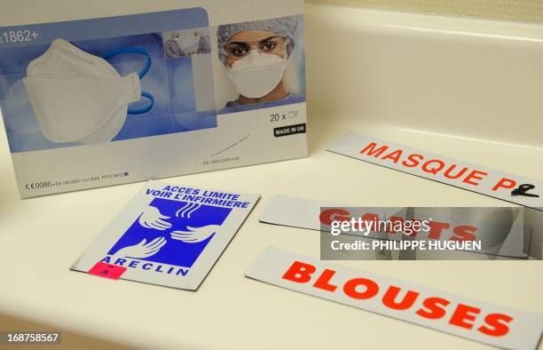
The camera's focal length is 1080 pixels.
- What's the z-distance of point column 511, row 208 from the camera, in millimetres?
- 697 mm
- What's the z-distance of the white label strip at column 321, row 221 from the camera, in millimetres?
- 688 mm
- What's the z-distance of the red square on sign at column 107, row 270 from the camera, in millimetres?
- 655 mm
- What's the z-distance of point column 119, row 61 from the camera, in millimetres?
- 700 mm
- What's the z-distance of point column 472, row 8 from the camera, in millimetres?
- 752 mm
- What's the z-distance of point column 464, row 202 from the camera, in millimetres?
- 704 mm
